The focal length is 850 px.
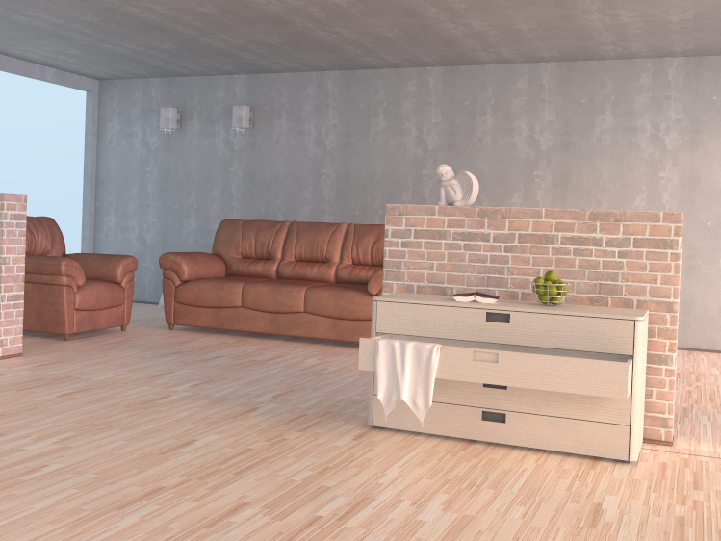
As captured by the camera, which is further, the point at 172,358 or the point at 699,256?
the point at 699,256

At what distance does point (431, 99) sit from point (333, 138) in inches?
41.6

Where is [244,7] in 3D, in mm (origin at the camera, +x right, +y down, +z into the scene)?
(-825, -1881, 6011)

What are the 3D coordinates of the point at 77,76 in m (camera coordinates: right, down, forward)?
(-3.08, -2.11, 9.12)

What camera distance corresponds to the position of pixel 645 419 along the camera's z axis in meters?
3.98

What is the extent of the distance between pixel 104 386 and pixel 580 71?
503 centimetres

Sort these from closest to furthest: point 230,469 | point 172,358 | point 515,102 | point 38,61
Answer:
point 230,469, point 172,358, point 515,102, point 38,61

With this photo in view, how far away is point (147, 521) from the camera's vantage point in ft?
8.68

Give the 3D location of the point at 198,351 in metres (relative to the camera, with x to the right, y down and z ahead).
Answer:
(-1.15, 0.58, 6.06)

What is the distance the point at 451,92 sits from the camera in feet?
26.2

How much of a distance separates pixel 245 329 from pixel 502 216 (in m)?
3.24

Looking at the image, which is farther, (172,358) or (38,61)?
(38,61)

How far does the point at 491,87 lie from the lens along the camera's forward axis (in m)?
7.85

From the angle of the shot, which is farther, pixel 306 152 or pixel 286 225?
pixel 306 152

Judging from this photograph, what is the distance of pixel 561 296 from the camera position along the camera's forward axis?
3826 millimetres

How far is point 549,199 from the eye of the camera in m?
7.70

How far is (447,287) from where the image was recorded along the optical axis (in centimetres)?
429

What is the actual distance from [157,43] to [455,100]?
2770 mm

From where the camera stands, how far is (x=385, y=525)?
272 centimetres

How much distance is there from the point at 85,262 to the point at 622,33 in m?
4.61

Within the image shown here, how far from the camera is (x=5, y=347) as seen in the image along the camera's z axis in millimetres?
5413

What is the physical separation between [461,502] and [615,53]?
5.27m

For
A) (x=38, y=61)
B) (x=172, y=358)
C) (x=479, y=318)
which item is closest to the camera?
(x=479, y=318)
